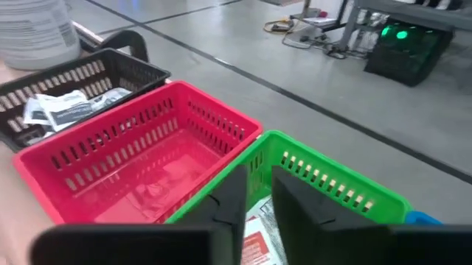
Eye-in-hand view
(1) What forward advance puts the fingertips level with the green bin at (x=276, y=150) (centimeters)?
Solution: 8.7 cm.
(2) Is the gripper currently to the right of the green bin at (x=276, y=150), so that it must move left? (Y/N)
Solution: N.
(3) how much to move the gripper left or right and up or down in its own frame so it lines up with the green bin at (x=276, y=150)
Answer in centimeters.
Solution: 2.3 cm right, 2.9 cm down.
